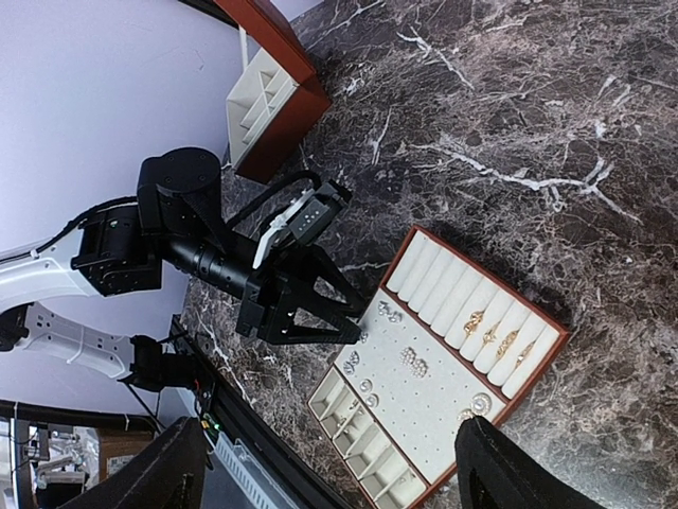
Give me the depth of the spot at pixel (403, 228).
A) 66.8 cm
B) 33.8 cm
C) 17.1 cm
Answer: B
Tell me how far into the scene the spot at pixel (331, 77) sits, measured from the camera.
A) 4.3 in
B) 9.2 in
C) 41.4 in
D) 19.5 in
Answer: D
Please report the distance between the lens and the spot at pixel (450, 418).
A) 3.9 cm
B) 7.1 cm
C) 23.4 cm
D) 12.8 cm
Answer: C
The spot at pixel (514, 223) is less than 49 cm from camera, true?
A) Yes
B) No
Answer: A
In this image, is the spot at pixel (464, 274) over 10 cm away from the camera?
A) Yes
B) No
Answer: A
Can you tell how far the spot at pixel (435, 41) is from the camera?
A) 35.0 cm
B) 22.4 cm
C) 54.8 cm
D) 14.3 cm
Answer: A
